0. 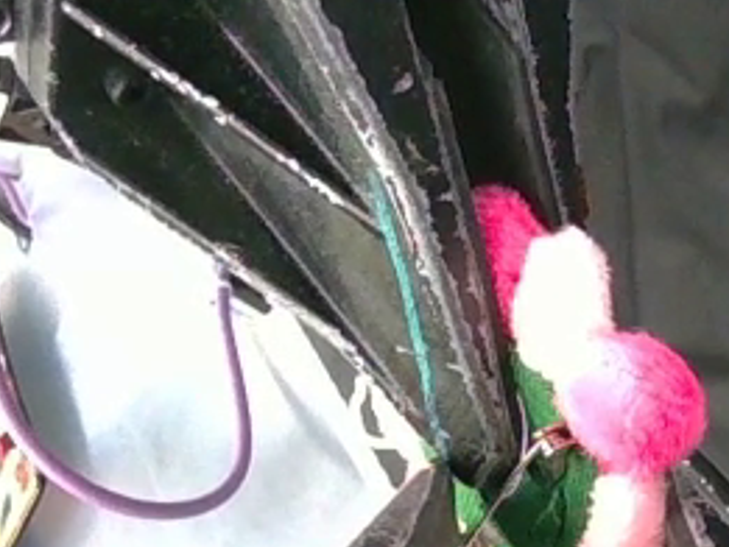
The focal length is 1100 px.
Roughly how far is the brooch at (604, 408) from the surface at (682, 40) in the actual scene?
About 26.3 cm
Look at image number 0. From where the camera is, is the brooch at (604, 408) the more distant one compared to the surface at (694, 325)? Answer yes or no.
No
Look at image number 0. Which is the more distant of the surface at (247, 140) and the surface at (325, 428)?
The surface at (325, 428)
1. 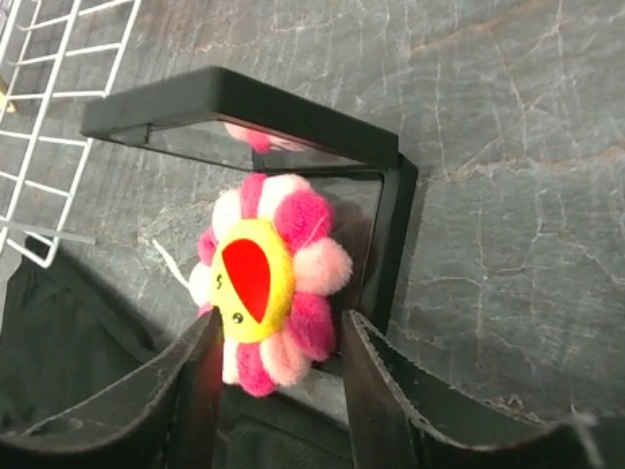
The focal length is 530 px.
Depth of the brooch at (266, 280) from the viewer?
About 15.9 cm
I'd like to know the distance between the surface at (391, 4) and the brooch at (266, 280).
About 11.0 cm
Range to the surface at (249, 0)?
About 25.6 cm
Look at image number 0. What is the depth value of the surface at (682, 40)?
About 35.3 cm
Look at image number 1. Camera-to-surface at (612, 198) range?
About 12.6 cm
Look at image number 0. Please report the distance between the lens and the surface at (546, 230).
About 13.6 cm
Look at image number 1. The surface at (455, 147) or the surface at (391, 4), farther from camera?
The surface at (391, 4)
